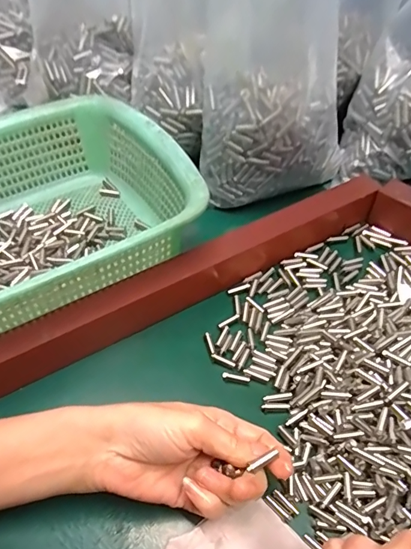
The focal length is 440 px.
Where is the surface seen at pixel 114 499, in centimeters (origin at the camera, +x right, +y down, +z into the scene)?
(-6.1, 15.0, 26.2)

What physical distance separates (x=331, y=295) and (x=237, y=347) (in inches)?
3.77

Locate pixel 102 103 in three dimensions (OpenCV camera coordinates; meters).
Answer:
(-0.100, -0.154, 0.466)

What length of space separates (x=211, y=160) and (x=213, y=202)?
4.2cm

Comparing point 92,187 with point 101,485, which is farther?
point 92,187

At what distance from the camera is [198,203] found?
35.2cm

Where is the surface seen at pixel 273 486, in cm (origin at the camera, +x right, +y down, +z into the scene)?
(4.6, 14.2, 26.8)

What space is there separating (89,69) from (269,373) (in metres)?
0.377

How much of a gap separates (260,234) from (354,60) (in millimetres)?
223

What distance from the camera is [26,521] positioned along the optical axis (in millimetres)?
252

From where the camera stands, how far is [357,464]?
26.8 cm

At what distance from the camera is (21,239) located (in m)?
0.432

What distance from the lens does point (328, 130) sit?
453mm

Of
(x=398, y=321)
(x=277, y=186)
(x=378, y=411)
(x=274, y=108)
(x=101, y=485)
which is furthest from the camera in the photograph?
(x=277, y=186)

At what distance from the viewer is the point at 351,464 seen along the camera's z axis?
0.883 ft

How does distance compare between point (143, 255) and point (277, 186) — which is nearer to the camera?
point (143, 255)

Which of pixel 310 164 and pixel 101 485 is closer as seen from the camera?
pixel 101 485

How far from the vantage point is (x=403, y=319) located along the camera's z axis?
35.3 cm

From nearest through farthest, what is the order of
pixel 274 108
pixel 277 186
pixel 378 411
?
1. pixel 378 411
2. pixel 274 108
3. pixel 277 186

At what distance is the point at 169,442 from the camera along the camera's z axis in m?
0.231

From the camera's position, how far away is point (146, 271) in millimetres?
367

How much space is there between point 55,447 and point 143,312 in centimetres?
14.2

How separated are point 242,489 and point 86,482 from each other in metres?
0.094
